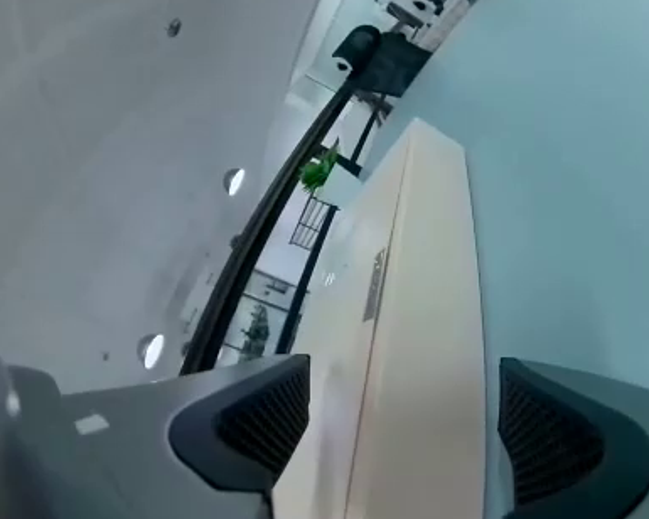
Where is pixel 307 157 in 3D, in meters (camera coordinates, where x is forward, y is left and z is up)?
(0.976, 0.079, 0.398)

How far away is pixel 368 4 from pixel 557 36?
545.7 centimetres

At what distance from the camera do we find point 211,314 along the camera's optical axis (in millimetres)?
695

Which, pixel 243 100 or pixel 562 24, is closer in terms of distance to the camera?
pixel 562 24

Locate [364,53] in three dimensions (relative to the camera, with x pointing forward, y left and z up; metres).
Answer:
(1.062, -0.145, 1.054)

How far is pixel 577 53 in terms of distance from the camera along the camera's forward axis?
0.09m

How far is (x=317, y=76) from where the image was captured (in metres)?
5.07

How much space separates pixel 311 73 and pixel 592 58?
6427 mm

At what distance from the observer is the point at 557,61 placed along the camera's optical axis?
116 millimetres

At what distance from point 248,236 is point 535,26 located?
0.82m

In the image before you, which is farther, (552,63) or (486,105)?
(486,105)

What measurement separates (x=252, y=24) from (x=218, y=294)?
418.4cm

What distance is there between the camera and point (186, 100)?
147.33 inches

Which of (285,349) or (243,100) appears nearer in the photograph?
(285,349)

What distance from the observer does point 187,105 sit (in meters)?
3.86

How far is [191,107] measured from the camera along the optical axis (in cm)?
395.9

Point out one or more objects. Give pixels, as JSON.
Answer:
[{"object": "folder", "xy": [402, 354]}]

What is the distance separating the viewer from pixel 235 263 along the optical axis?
0.76 meters
